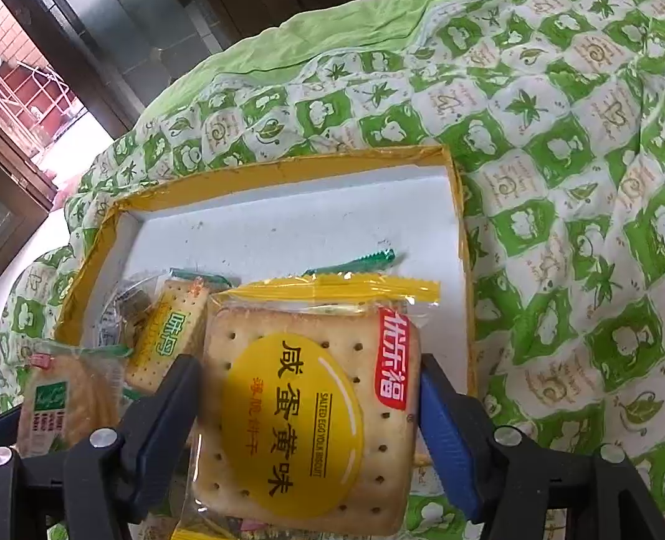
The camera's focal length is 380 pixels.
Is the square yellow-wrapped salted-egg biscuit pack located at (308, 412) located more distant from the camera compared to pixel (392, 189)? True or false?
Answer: false
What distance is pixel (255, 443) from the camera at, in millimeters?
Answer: 102 mm
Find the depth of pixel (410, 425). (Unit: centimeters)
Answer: 10.0 cm
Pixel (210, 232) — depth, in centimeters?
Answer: 30.0 cm
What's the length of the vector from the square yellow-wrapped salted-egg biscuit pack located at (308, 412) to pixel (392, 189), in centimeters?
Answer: 19.2 cm
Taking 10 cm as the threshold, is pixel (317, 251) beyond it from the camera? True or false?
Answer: true
